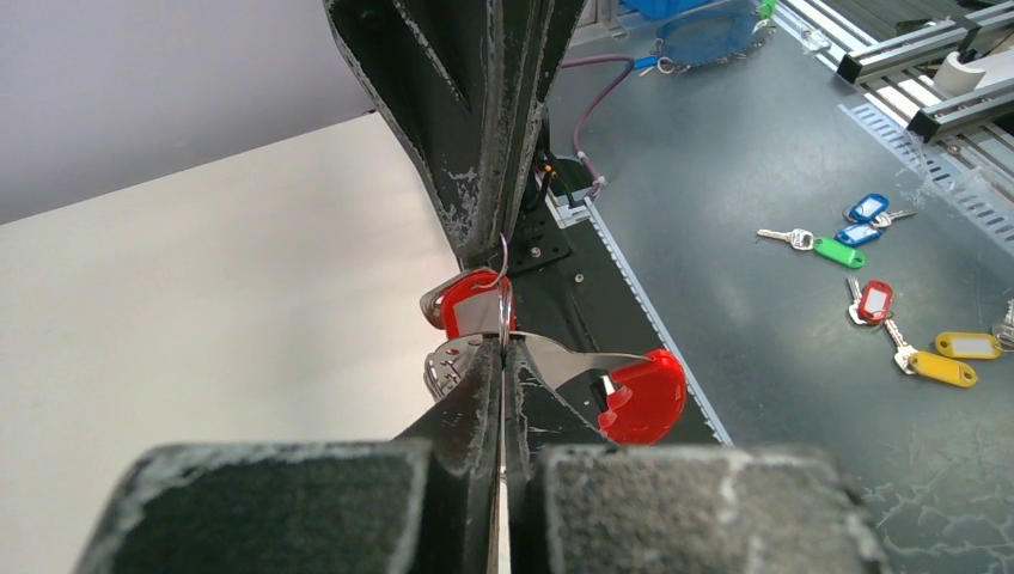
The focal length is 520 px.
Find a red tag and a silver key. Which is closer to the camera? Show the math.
Red tag: pixel (646, 403), depth ≈ 18.7 cm
Silver key: pixel (903, 358), depth ≈ 43.6 cm
Compare the depths: 18.7 < 43.6
Closer to the camera: red tag
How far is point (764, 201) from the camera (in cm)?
54.9
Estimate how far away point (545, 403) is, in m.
0.096
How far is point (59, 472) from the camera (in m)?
0.473
